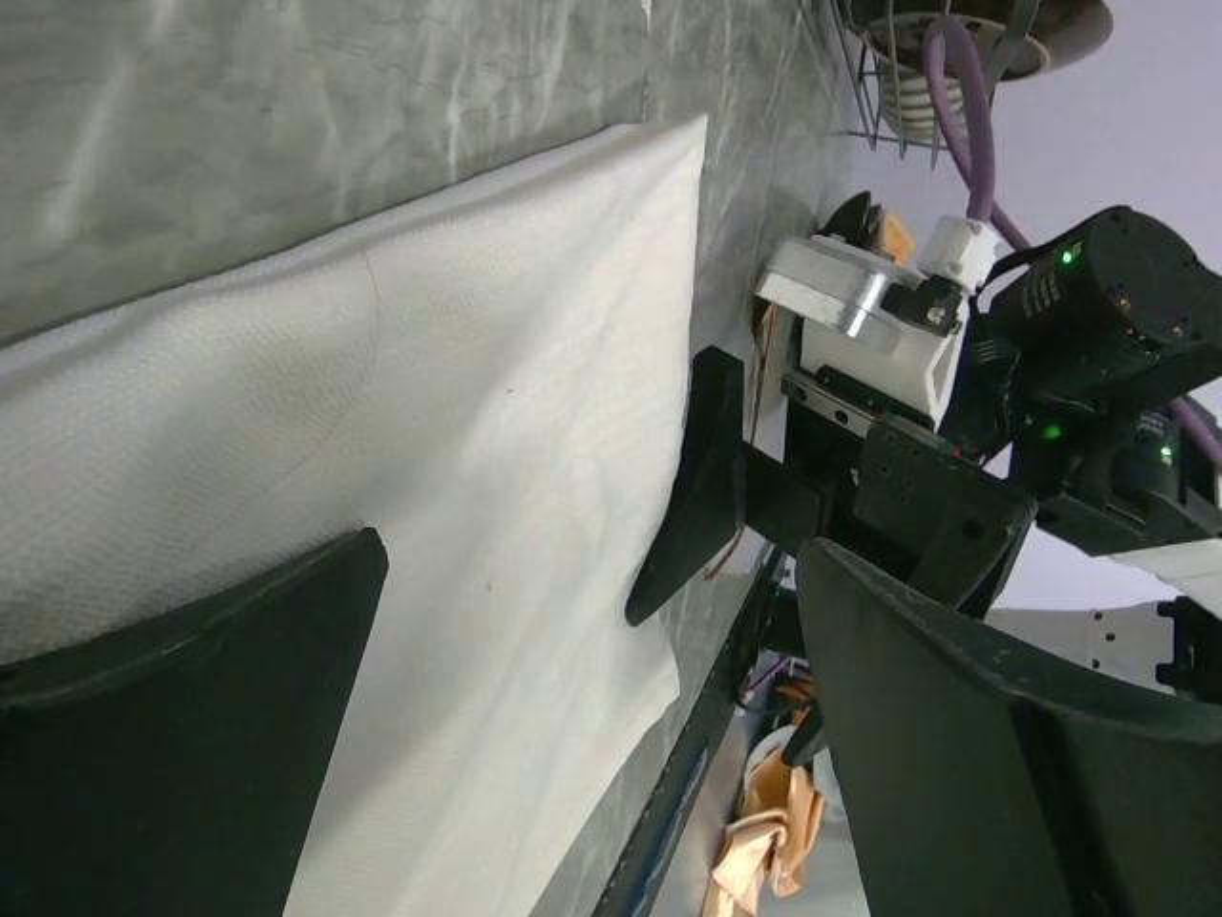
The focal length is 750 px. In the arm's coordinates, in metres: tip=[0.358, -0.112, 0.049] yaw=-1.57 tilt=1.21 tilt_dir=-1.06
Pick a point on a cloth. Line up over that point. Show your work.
Cloth: at (451, 373)
Where the gripper would land: (413, 513)
Gap right in the image ~ 0.015 m
Gap up in the image ~ 0.028 m
Image right, in the arm's axes = (cos(yaw), sin(yaw)) = (cos(-1.57), sin(-1.57)) = (0.001, -1.000)
Image up, in the arm's axes = (-sin(yaw), cos(yaw)) = (1.000, 0.001)
Move = gap right * image right + gap up * image up = 0.015 * (0.001, -1.000) + 0.028 * (1.000, 0.001) = (0.028, -0.015) m
New position = tip + move = (0.358, -0.112) + (0.028, -0.015) = (0.386, -0.127) m
Distance to move = sqrt(0.028**2 + (-0.015)**2) = 0.032 m
Lined up to begin with (within 0.02 m)? 0.032 >= 0.02, so no
